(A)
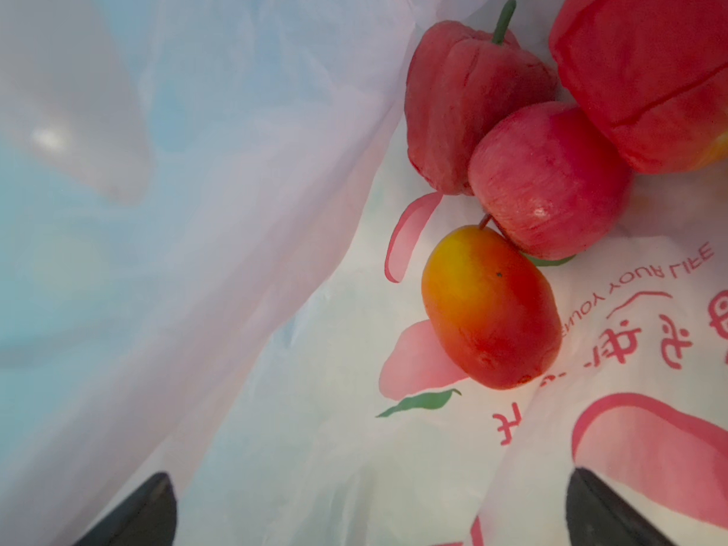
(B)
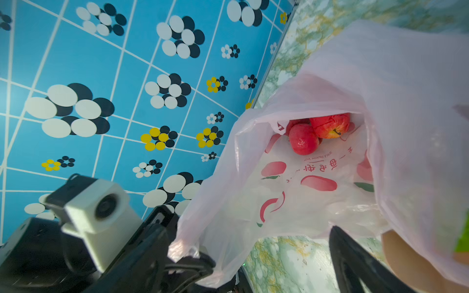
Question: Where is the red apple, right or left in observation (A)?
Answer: right

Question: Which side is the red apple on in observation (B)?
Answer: right

